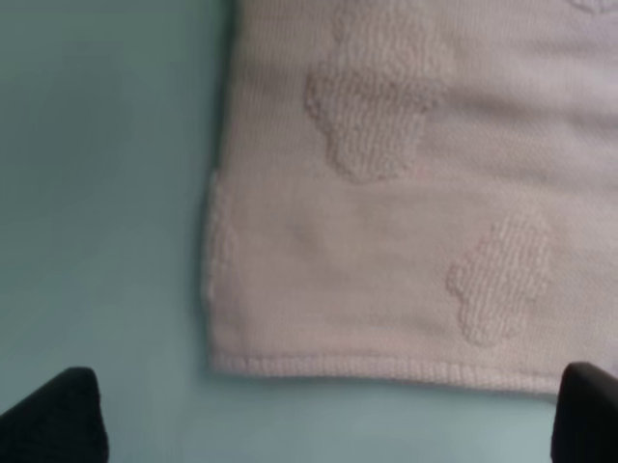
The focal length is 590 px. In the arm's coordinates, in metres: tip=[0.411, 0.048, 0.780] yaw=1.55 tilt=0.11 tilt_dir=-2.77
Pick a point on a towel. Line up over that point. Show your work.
Towel: pixel (412, 216)
Going straight down, the gripper lands at: (321, 296)
Gap right in the image ≈ 0.025 m
Gap up in the image ≈ 0.023 m
Image right, in the arm's axes = (cos(yaw), sin(yaw)) = (cos(1.55), sin(1.55)) = (0.021, 1.000)
Image up, in the arm's axes = (-sin(yaw), cos(yaw)) = (-1.000, 0.021)
Move = gap right · image right + gap up · image up = 0.025 · (0.021, 1.000) + 0.023 · (-1.000, 0.021) = (-0.022, 0.025) m
Goal = tip + move = (0.411, 0.048) + (-0.022, 0.025) = (0.389, 0.073) m
Distance to move = √((-0.022)² + 0.025²) = 0.033 m
Lined up already (within 0.02 m)? 0.033 ≥ 0.02, so no
